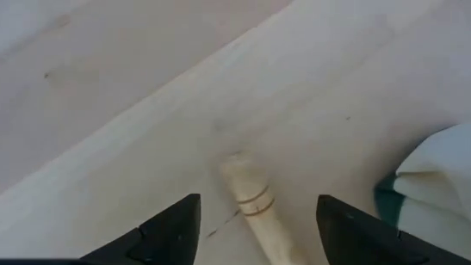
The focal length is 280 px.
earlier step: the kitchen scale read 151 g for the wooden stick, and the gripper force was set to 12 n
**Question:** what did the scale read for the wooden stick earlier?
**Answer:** 151 g

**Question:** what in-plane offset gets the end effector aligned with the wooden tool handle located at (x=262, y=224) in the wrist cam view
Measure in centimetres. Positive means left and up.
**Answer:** -0.5, -2.3

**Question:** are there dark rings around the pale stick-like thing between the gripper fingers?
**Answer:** yes, there are

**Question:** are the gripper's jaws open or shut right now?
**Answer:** they're open, with a clear gap between them.

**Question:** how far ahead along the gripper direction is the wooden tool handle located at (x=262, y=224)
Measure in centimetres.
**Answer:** 2.2

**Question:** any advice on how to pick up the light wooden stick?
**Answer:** line the fingers up on either side of its shaft and close gently so it doesn't roll away.

